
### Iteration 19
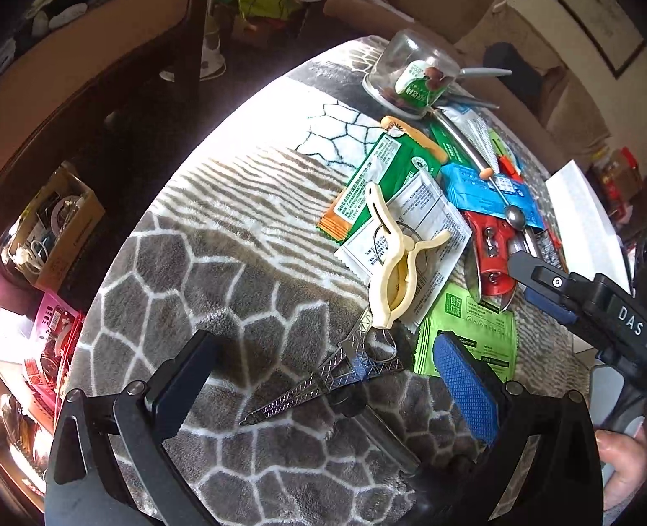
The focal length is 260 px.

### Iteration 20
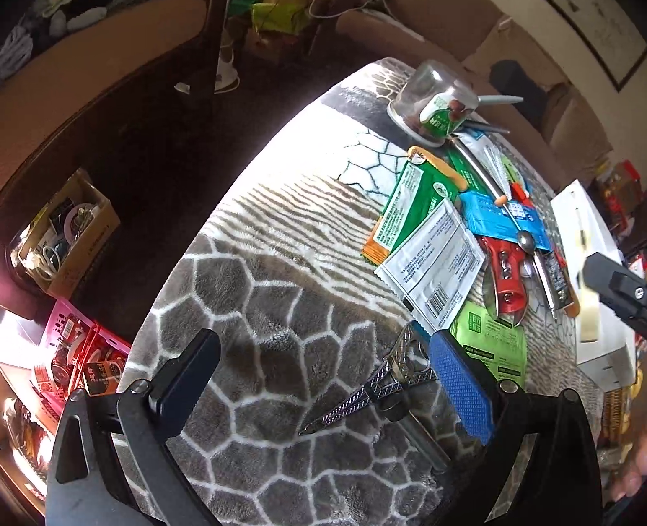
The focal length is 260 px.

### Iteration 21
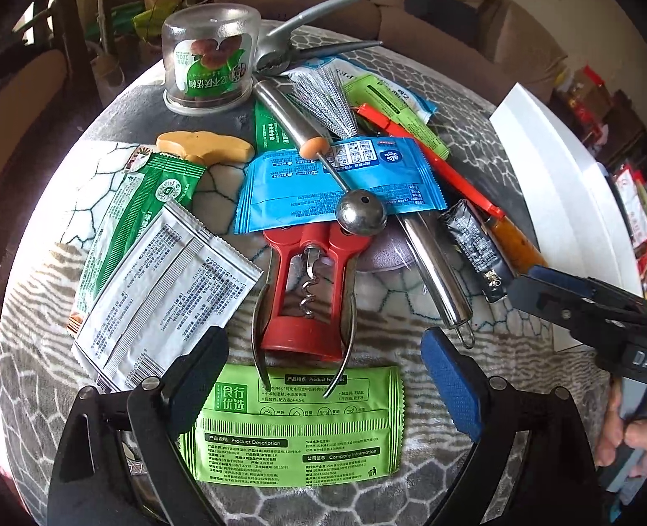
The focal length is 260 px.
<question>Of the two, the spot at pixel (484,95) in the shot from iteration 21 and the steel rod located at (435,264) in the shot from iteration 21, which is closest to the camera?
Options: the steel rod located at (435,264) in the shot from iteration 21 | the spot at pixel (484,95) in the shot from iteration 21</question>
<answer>the steel rod located at (435,264) in the shot from iteration 21</answer>
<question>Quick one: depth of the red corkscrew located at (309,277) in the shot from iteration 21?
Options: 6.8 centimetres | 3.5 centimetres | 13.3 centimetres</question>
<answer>13.3 centimetres</answer>
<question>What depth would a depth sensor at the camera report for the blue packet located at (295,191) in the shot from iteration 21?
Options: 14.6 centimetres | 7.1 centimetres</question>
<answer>14.6 centimetres</answer>
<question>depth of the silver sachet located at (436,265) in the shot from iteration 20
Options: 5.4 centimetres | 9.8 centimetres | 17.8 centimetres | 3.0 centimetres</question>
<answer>17.8 centimetres</answer>
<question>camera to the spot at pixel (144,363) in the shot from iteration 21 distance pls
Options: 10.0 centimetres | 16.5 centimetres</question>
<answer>10.0 centimetres</answer>
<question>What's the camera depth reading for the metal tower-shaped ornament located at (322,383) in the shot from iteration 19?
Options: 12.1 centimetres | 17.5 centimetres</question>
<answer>12.1 centimetres</answer>
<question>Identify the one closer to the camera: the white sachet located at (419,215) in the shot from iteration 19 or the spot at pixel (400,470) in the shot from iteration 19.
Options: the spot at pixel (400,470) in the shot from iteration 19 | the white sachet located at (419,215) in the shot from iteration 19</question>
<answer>the spot at pixel (400,470) in the shot from iteration 19</answer>
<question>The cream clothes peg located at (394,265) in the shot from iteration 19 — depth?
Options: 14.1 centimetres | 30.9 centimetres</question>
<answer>14.1 centimetres</answer>
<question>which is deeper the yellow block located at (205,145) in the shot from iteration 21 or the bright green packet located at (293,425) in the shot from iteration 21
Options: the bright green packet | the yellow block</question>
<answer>the yellow block</answer>
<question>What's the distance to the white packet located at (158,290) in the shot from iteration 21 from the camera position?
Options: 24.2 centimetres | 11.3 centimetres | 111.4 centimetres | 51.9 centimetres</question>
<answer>11.3 centimetres</answer>
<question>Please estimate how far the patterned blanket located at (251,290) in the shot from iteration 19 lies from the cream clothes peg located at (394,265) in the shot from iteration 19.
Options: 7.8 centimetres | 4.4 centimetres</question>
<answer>7.8 centimetres</answer>
